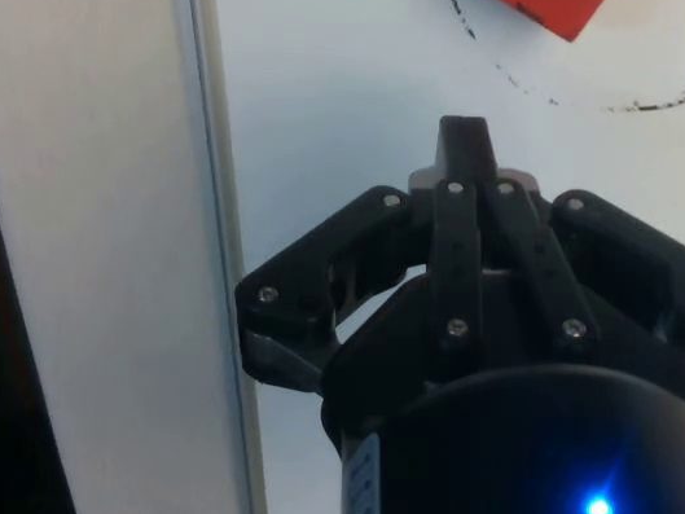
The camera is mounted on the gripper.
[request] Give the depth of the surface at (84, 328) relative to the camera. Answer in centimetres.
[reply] Depth: 46 centimetres.
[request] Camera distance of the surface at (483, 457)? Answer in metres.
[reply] 0.11 metres, roughly.
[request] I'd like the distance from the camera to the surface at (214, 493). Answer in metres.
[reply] 0.51 metres, roughly.
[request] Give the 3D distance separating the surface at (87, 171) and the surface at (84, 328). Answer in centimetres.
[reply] It's about 10 centimetres.
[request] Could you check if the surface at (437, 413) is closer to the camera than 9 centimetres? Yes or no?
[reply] No
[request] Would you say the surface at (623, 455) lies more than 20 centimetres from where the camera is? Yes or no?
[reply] No
